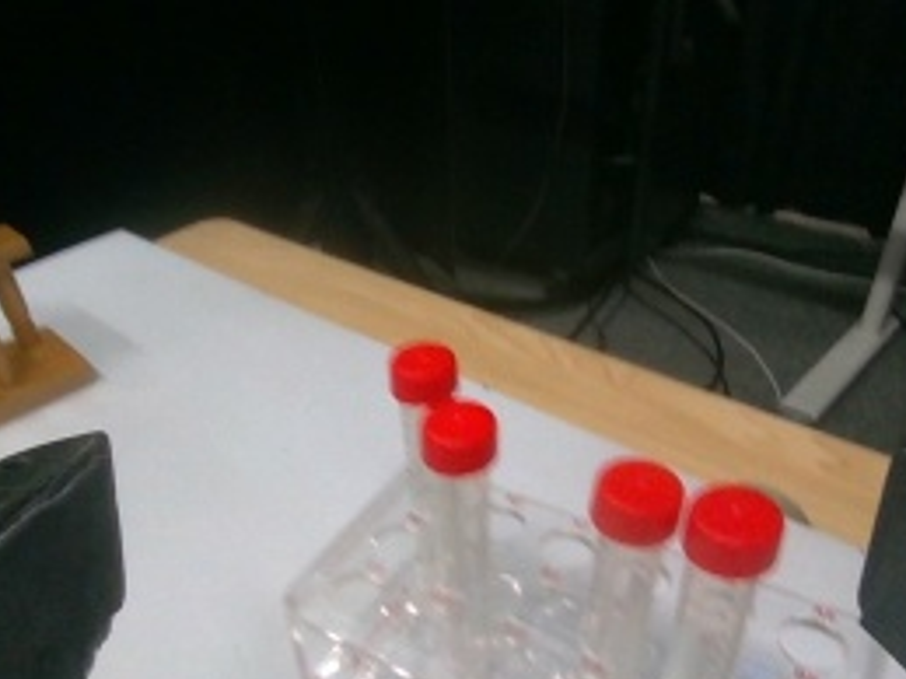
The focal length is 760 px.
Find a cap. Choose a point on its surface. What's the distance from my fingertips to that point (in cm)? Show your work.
Where the fingertips would meet: at (471, 463), depth ≈ 11.2 cm
Cap: at (638, 488), depth ≈ 17.5 cm
Ahead = object depth - fingertip depth = 17.5 - 11.2 = 6.3 cm
Right of the fingertips ≈ 4.3 cm
Down from the fingertips ≈ 0.9 cm
Straight-line distance = √(ahead² + right² + down²) = √(6.3² + 4.3² + 0.9²) = 7.7 cm
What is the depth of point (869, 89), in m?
1.767
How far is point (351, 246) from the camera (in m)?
1.702
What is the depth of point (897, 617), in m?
0.083
